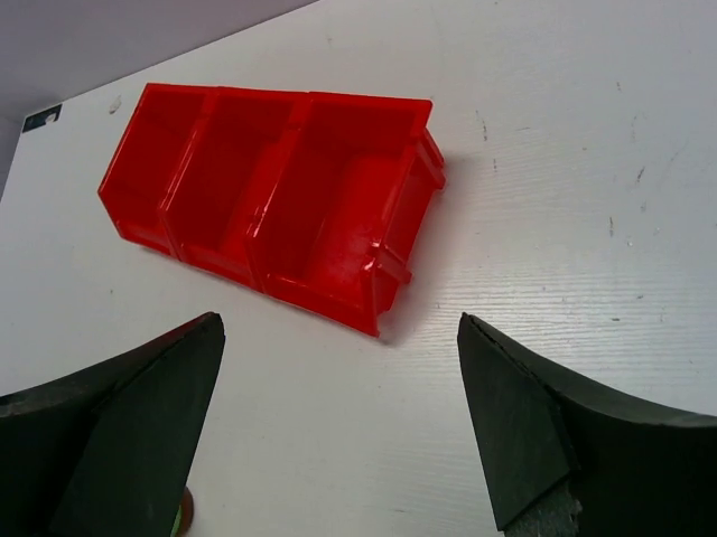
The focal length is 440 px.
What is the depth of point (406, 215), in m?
0.348
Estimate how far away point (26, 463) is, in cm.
6.1
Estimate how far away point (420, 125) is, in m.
0.323
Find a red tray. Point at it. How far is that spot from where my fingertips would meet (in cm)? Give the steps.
Where the fingertips would meet: pixel (340, 324), depth ≈ 14.9 cm
Red tray: pixel (289, 195), depth ≈ 38.1 cm
Ahead = object depth − fingertip depth = 38.1 − 14.9 = 23.2 cm
Right of the fingertips ≈ -5.4 cm
Down from the fingertips ≈ -8.6 cm
Total distance = √(ahead² + right² + down²) = √(23.2² + (-5.4)² + (-8.6)²) = 25.3 cm
